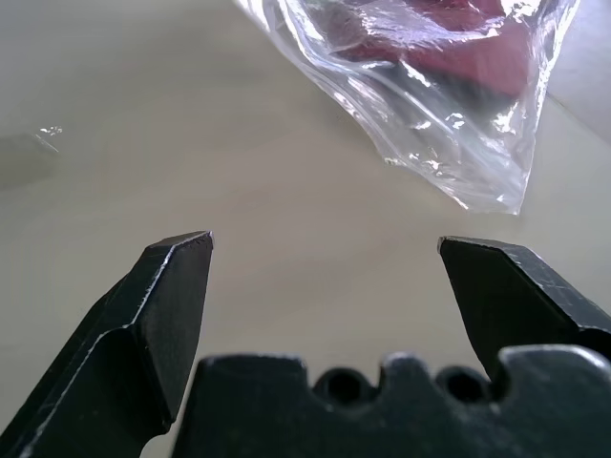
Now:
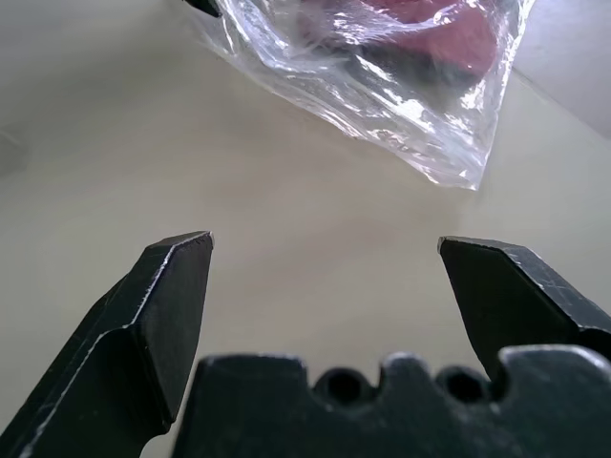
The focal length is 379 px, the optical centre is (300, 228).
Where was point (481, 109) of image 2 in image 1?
[517, 131]
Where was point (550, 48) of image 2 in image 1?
[585, 72]
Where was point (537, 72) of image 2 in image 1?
[573, 97]
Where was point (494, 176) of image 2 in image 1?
[530, 202]
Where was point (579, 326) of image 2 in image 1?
on the gripper
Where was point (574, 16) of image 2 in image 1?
out of view
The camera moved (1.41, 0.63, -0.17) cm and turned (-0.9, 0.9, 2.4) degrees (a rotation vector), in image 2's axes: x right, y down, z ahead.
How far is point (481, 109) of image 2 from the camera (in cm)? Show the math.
Same point in image 1: (517, 131)
Lens distortion: small
With the camera's turn undone = (517, 131) rotated by (0.9, -0.9, -2.4) degrees = (506, 117)
Parallax in x = 506 - 481 = 25 px
Pixels from centre = 506 - 300 = 206 px
Depth = (focal length * move right - pixels from centre * move ahead) / parallax = (379 * 1.41 - 206 * (-0.17)) / 25 = (534.39 - (-35.02)) / 25 = 569.41 / 25 = 22.8 cm
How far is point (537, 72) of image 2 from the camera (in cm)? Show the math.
Same point in image 1: (573, 97)
Lens distortion: small
With the camera's turn undone = (573, 97) rotated by (0.9, -0.9, -2.4) degrees = (560, 81)
Parallax in x = 560 - 537 = 23 px
Pixels from centre = 560 - 300 = 260 px
Depth = (focal length * move right - pixels from centre * move ahead) / parallax = (379 * 1.41 - 260 * (-0.17)) / 23 = (534.39 - (-44.2)) / 23 = 578.59 / 23 = 25.2 cm
